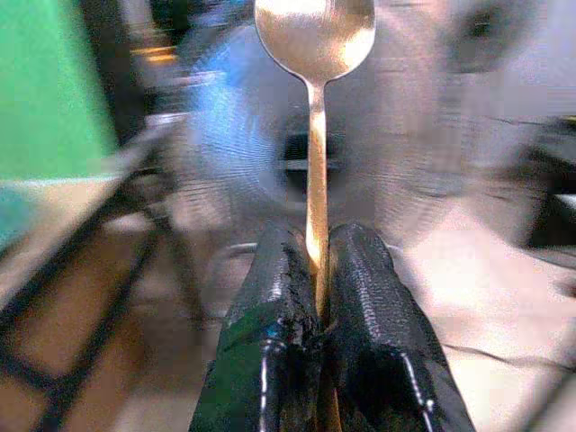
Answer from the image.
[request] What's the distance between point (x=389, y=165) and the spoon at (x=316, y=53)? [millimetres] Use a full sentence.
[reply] The straight-line distance between point (x=389, y=165) and the spoon at (x=316, y=53) is 440 millimetres.
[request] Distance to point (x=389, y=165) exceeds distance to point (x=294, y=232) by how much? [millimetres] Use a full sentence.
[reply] How much farther point (x=389, y=165) is than point (x=294, y=232) from the camera: 447 millimetres.
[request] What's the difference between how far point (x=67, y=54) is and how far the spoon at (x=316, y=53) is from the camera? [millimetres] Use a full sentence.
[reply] Taking the spoon at (x=316, y=53) as the reference, point (x=67, y=54) is farther away by 341 millimetres.
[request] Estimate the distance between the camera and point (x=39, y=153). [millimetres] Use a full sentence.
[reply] Along the camera's viewing axis, point (x=39, y=153) is 521 millimetres out.
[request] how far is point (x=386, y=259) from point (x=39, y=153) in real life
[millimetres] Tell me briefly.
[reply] Straight-line distance, point (x=39, y=153) to point (x=386, y=259): 591 millimetres.
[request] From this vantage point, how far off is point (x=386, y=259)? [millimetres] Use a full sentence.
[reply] From the lens, point (x=386, y=259) is about 78 millimetres away.
